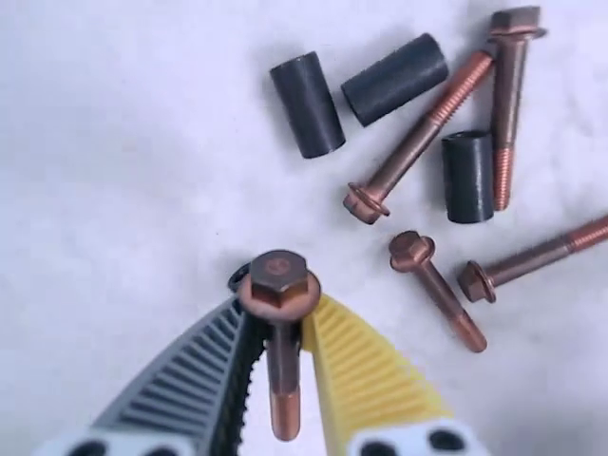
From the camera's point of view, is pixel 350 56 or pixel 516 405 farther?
pixel 516 405

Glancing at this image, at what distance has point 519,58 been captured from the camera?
0.485ft

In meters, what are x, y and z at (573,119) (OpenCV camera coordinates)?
(0.100, -0.042, 0.161)

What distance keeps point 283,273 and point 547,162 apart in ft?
0.393

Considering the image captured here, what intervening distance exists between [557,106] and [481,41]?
0.038m

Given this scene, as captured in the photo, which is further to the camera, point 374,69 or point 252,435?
point 252,435

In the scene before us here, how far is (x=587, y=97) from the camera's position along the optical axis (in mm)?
157

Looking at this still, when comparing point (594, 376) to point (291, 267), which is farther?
point (594, 376)

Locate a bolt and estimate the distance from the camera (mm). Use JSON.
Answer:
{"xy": [279, 284], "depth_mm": 112}

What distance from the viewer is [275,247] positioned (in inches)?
7.42

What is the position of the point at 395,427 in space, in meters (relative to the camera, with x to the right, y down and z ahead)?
(0.017, 0.037, 0.081)

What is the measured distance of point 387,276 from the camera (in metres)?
0.192

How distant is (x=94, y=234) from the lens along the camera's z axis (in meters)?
0.188

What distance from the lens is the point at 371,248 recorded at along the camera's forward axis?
18.6 centimetres

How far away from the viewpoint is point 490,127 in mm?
165

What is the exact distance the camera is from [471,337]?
0.637 ft

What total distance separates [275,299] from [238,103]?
0.278ft

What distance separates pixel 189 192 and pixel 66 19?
7.4 centimetres
